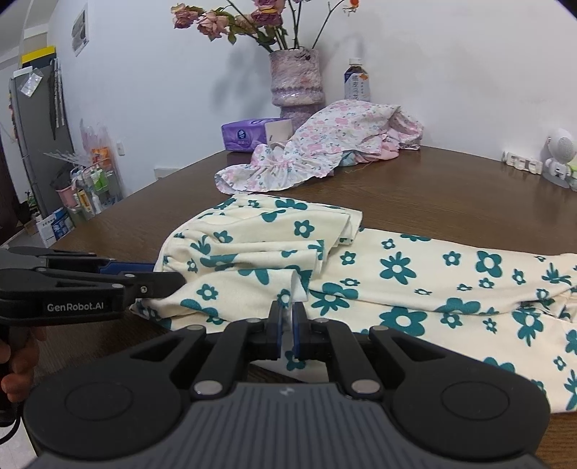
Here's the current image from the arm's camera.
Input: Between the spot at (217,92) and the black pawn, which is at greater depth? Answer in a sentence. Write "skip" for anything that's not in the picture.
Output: skip
